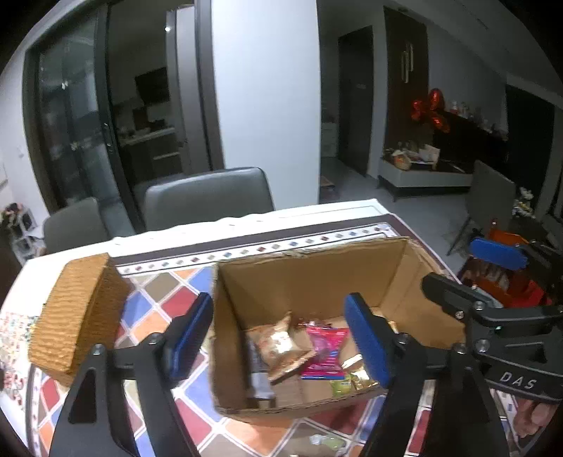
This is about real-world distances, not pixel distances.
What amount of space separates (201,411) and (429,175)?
270.3 centimetres

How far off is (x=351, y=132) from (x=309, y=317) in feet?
10.49

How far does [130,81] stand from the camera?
6.588 ft

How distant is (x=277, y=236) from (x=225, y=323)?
318 mm

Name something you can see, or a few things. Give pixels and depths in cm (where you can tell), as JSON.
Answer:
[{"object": "woven brown basket", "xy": [74, 313]}, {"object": "open cardboard box", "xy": [317, 281], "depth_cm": 25.2}, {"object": "gold foil packet", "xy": [282, 346], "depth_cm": 23.5}, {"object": "desk", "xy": [165, 292], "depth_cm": 37.2}, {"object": "pink packet", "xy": [326, 350], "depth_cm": 24.8}]

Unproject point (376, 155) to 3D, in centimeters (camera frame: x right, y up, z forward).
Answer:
(117.9, 100.7, 229.6)

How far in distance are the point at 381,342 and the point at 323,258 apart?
0.16m

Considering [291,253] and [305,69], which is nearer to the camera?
[291,253]

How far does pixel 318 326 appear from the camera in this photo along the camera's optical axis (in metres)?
0.28

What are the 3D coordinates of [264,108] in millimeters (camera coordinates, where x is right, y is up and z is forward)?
(-81, 729, 1053)

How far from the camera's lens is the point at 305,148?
4.095ft

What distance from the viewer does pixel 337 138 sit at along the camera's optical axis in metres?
3.18

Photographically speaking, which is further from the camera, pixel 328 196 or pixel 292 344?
pixel 328 196

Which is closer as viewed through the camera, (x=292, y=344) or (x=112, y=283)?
(x=292, y=344)

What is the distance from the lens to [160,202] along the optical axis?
21.53 inches

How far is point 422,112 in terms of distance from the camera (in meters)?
1.72

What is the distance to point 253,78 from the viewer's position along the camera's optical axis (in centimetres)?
93.0

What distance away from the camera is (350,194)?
2271mm
